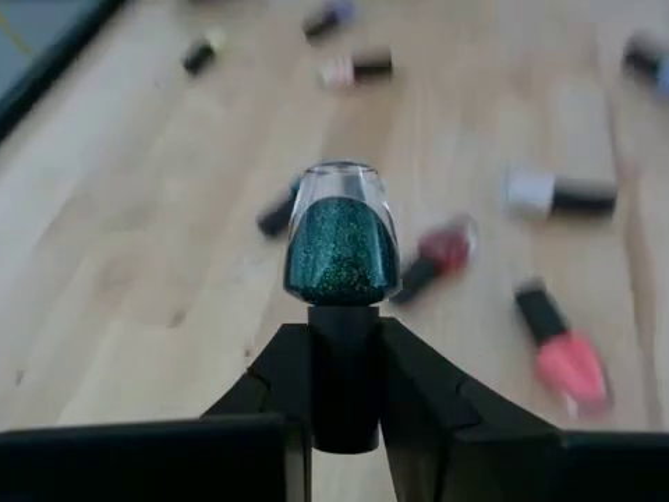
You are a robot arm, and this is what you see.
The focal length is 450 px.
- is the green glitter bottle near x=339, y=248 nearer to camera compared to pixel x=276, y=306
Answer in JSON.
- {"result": true}
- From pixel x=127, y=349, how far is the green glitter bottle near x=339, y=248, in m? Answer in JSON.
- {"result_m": 0.211}
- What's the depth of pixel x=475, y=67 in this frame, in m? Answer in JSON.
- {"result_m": 0.364}
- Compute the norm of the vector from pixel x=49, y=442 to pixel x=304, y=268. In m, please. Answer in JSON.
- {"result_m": 0.067}
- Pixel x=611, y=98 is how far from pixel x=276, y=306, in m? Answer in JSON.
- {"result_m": 0.272}
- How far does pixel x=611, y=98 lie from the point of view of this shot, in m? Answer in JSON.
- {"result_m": 0.326}
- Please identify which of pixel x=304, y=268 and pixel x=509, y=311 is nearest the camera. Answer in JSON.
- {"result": "pixel x=304, y=268"}
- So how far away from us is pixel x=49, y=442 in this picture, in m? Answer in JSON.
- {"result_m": 0.034}
